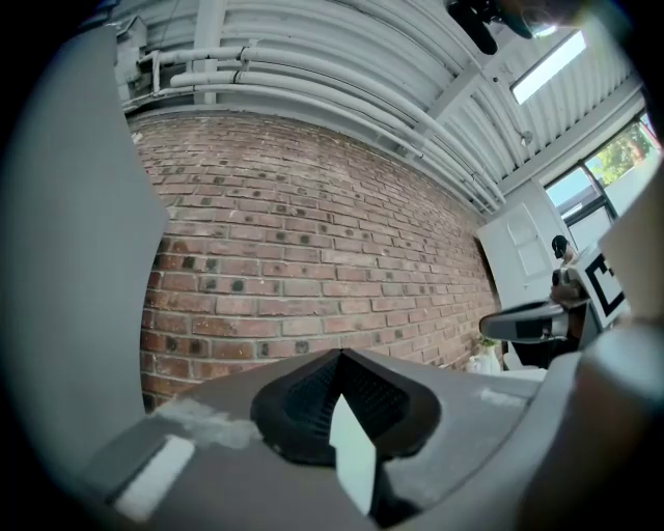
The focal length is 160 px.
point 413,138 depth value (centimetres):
96.7
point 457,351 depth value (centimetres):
64.1
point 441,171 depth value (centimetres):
124.2
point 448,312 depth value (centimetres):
70.7
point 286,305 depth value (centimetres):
43.3
